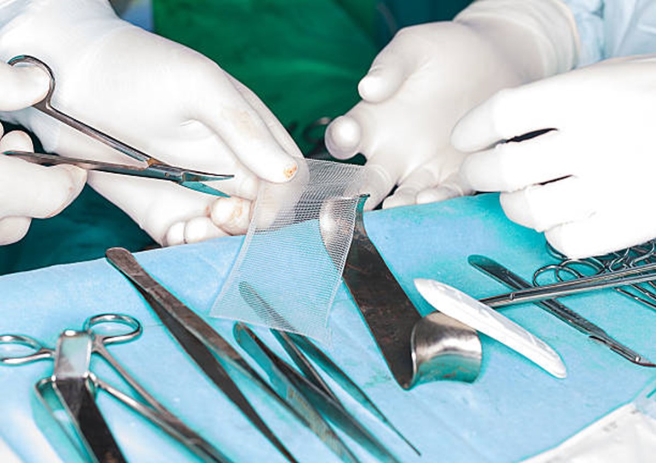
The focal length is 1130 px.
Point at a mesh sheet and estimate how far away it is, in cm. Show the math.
Location: (295, 251)
Edge pixels: (260, 325), (337, 163)
Size in the image = √((337 - 260)² + (325 - 163)²) = 179 px
Physical size ≈ 10.9 cm
Depth = focal length · physical size / size in the image = 1130 · 10.9 / 179 = 68.8 cm
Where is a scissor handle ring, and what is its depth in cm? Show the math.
Location: (114, 319)
Edge pixels: (84, 324), (142, 329)
Size in the image = √((142 - 84)² + (329 - 324)²) = 58 px
Physical size ≈ 3.2 cm
Depth = focal length · physical size / size in the image = 1130 · 3.2 / 58 = 62.3 cm
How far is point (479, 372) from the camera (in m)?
0.611
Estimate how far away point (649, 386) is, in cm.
62.3
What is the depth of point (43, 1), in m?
0.781
